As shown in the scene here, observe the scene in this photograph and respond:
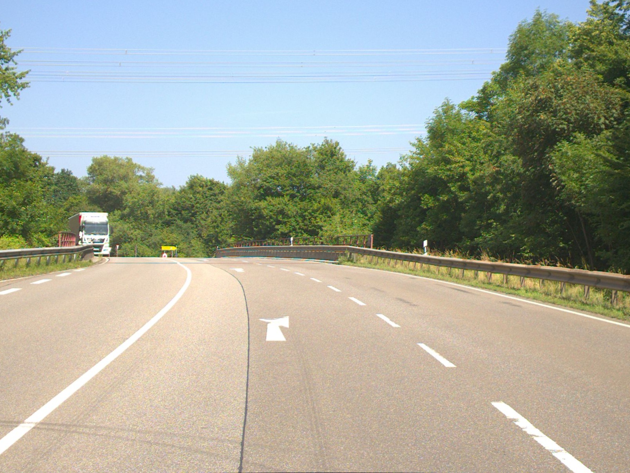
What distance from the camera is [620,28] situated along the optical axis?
48863mm

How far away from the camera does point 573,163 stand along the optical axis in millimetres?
44018

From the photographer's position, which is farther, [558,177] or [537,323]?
[558,177]

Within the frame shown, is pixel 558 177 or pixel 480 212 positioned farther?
pixel 480 212

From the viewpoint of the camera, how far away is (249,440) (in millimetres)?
9475

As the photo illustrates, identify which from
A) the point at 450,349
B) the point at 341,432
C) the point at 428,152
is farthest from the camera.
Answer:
the point at 428,152

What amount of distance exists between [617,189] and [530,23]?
27696mm

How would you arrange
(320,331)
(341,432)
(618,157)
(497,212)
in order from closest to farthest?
(341,432)
(320,331)
(618,157)
(497,212)

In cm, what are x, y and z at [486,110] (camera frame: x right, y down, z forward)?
(899, -651, 7051)

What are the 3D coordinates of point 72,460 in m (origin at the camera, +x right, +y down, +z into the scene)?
(-1.55, 1.42, 8.63)

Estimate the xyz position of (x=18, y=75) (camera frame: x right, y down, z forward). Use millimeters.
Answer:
(-15213, -8210, 69150)

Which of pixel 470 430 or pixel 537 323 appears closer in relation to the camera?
pixel 470 430

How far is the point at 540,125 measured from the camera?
44639 millimetres

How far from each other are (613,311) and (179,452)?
15.9m

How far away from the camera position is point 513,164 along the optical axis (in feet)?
168

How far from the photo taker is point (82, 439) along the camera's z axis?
935 centimetres

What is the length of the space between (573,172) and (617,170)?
4739 millimetres

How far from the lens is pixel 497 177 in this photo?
51736mm

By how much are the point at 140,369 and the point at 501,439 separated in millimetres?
5348

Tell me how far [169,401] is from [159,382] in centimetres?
139

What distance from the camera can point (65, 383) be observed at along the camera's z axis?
12.7 metres

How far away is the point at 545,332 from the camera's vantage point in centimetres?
1942

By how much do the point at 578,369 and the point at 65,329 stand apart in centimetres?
795
